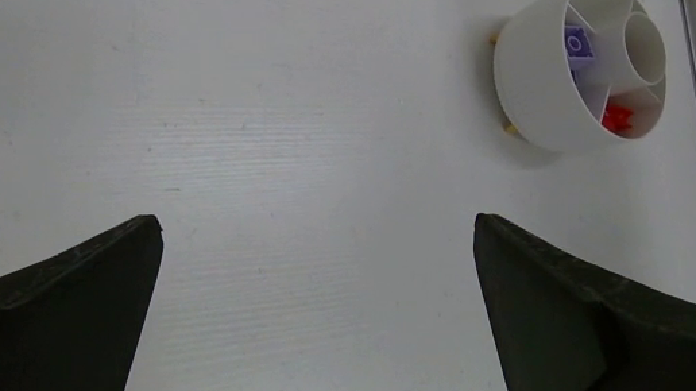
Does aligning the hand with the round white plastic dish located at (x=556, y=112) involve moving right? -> Yes.
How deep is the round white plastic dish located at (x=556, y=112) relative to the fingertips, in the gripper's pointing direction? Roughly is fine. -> About 23 centimeters.
